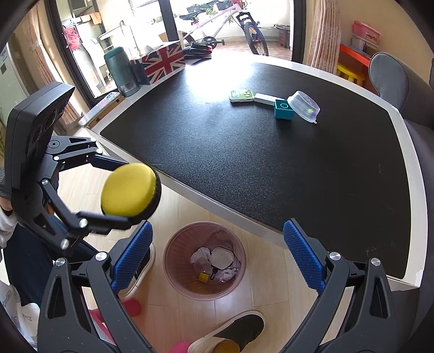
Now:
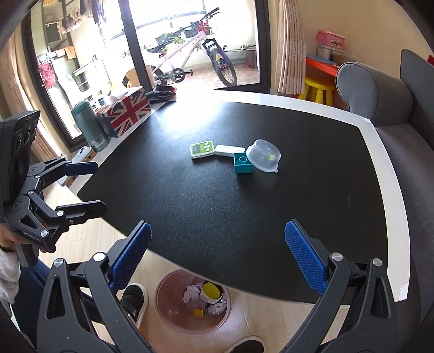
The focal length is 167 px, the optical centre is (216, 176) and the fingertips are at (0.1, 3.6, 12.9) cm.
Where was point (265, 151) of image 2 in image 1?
[306, 101]
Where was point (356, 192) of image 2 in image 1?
[384, 163]
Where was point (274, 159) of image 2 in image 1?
[313, 111]
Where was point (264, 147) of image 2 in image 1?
[305, 98]
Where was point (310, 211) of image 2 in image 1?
[344, 166]
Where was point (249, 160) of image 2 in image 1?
[291, 106]
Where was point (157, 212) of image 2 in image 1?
[191, 145]
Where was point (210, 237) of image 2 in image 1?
[247, 171]
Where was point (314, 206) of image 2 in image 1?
[348, 162]
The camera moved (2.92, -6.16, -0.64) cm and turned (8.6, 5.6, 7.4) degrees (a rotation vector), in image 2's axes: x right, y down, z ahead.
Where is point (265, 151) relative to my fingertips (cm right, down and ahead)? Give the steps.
Match in image 1: (306, 101)
Lens distortion: too large to triangulate
Depth by eye ≈ 25.5 cm
Right of the camera = (x - centre x) · depth / focal length = (265 - 216) · 25.5 / 167 = 7.5 cm
Down from the camera = (y - centre y) · depth / focal length = (151 - 176) · 25.5 / 167 = -3.8 cm
Offset = (right, down, depth) - fingertips = (7.5, -3.8, 25.5) - (0.1, 3.6, 12.9) = (7.4, -7.4, 12.6) cm
Between the fingers? no
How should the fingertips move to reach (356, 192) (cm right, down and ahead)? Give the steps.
Match in image 1: (384, 163)
Lens distortion: too large to triangulate
Depth by eye ≈ 22.0 cm
Right of the camera ≈ 24.9 cm
Down from the camera ≈ 2.9 cm
Offset = (right, down, depth) - fingertips = (24.9, 2.9, 22.0) - (0.1, 3.6, 12.9) = (24.8, -0.7, 9.1) cm
Between the fingers? no
